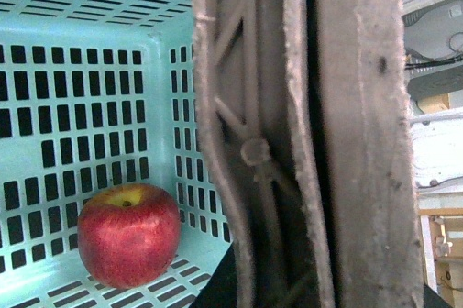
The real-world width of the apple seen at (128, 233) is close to 7cm.
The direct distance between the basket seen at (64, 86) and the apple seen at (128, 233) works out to 13cm.
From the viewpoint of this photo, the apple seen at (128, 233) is 26cm away.
